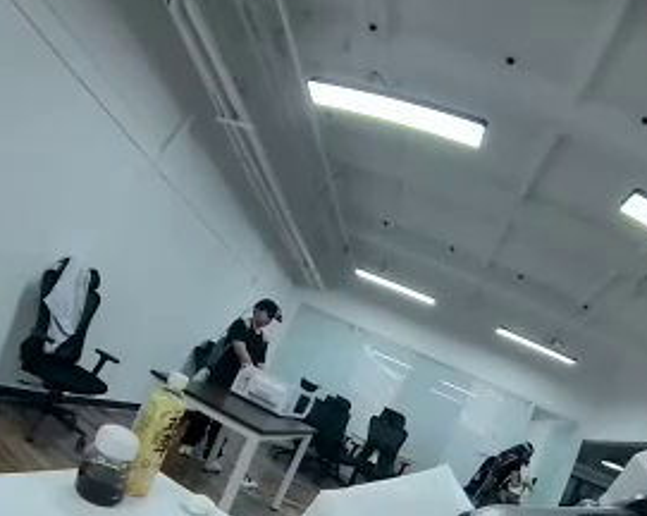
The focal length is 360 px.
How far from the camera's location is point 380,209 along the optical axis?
471.8cm

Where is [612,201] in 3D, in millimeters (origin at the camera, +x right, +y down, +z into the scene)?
(2434, -644, 2648)

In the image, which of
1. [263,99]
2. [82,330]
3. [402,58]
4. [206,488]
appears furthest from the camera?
[263,99]

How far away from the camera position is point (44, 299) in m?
2.133

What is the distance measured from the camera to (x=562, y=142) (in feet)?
8.444

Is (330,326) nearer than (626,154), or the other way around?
(626,154)

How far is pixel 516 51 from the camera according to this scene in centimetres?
225.1

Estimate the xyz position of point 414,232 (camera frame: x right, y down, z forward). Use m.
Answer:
(1.179, -0.357, 4.778)

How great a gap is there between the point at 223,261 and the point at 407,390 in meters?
2.956

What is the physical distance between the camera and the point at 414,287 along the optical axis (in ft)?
16.840

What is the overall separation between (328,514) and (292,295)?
18.359 feet

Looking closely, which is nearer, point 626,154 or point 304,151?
point 626,154

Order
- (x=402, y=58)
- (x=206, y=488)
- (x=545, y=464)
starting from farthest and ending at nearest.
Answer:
(x=545, y=464)
(x=402, y=58)
(x=206, y=488)

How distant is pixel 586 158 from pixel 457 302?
3002 millimetres

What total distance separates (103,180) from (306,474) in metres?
3.466

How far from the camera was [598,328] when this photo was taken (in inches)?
157.11

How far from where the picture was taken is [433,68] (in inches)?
107.20

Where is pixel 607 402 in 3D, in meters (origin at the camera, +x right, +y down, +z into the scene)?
(4.088, 1.842, 3.928)

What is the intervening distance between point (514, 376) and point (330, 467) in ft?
9.573

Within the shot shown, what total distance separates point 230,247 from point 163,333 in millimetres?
1226

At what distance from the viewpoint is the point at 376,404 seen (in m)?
4.676

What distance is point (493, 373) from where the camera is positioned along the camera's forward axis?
4.564 metres

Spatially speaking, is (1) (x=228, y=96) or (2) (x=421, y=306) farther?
(2) (x=421, y=306)
